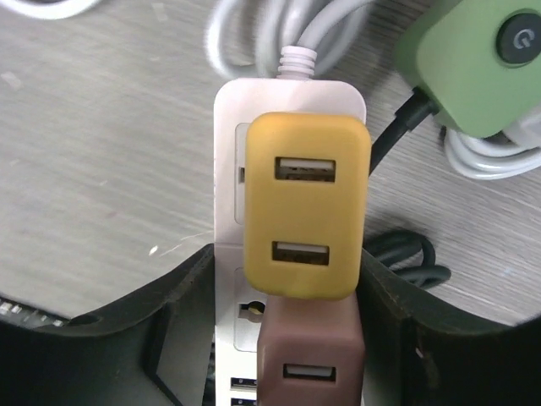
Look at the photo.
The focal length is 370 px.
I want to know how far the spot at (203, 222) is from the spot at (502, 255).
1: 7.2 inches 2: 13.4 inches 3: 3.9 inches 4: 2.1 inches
1
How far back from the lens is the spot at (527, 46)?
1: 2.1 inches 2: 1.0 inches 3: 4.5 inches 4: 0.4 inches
3
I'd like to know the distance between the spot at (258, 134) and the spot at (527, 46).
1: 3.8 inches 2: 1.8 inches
1
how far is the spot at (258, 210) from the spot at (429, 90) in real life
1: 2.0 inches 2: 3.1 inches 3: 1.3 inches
2
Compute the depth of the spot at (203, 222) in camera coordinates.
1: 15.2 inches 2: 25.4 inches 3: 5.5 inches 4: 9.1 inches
4
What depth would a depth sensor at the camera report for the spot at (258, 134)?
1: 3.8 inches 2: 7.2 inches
1
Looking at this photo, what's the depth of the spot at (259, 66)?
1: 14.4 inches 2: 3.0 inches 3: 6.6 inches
3
